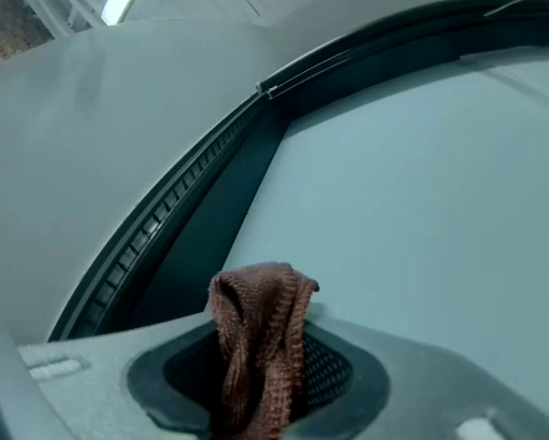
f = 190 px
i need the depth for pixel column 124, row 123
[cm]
19.4 cm or so.
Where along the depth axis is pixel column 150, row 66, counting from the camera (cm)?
I'd say 22.7 cm.
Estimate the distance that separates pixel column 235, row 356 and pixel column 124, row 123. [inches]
Approximately 11.6 in.
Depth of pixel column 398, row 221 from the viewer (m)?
It's about 0.117 m away.
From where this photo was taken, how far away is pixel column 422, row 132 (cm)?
It's roughly 15.5 cm from the lens.
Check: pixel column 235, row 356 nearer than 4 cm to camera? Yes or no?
no
